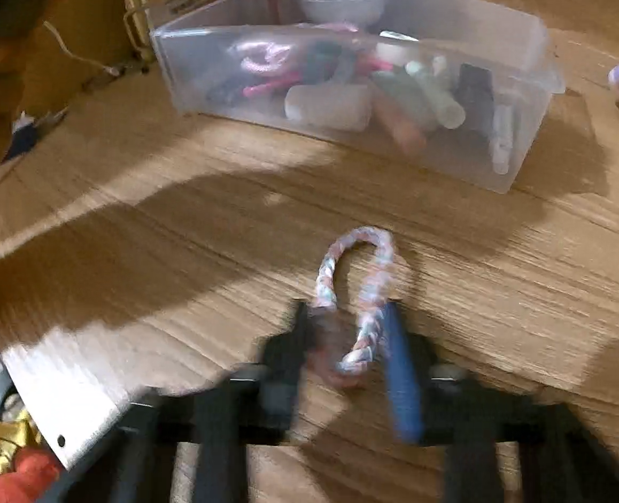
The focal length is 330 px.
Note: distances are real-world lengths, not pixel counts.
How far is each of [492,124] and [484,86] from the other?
0.021 meters

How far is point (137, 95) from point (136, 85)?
0.109 ft

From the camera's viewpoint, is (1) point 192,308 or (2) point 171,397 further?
(1) point 192,308

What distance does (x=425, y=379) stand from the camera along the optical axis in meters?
0.075

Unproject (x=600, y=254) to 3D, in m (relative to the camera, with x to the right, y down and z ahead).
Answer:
(0.156, 0.005, 0.128)

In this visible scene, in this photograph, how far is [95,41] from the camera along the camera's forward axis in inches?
13.24

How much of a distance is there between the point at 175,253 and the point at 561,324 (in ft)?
0.624

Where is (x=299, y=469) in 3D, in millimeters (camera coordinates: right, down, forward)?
(-6, 78, 100)

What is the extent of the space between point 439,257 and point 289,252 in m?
0.070

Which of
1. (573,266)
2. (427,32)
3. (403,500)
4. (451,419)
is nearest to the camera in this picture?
(451,419)

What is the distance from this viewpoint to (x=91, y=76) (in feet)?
1.190

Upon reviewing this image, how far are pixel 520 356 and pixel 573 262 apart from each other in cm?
6.4

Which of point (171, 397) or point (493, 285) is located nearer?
point (171, 397)

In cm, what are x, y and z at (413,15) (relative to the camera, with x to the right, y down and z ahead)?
(8.6, -20.6, 22.4)

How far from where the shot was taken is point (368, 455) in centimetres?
10.0

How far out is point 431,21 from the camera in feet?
0.722

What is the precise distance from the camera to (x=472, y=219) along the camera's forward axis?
0.502ft

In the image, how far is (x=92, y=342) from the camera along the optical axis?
13.6 centimetres

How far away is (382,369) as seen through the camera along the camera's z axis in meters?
0.118

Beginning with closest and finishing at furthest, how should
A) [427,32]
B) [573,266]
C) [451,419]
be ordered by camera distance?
[451,419]
[573,266]
[427,32]

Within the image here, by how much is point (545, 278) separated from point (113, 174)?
28.3cm

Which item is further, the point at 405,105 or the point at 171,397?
the point at 405,105

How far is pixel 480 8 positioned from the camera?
187 millimetres
